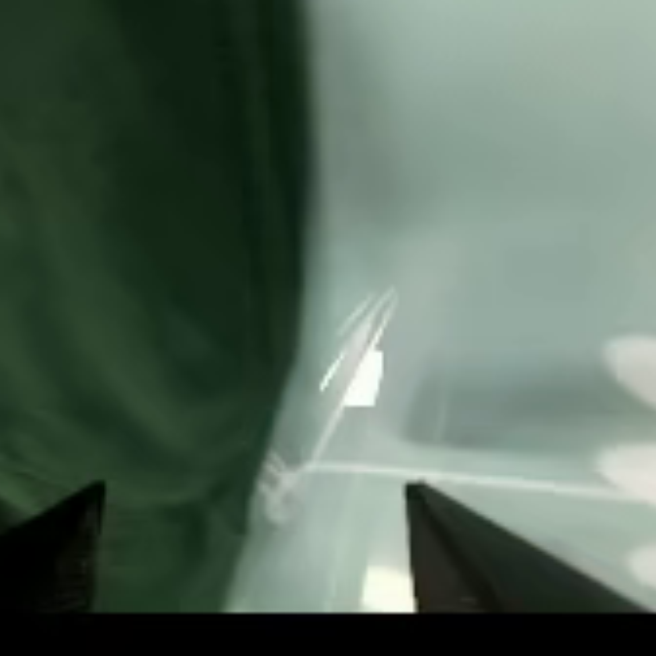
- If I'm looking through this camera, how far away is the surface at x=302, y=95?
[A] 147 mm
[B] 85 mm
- A
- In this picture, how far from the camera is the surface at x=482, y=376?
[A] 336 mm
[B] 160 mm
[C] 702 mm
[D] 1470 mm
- B
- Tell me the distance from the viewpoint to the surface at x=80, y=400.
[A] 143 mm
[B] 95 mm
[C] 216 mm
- C
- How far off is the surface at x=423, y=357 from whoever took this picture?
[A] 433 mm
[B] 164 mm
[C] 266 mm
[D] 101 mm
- B
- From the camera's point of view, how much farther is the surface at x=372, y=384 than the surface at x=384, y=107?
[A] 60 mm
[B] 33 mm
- B
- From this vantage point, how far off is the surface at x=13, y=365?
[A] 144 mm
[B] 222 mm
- B
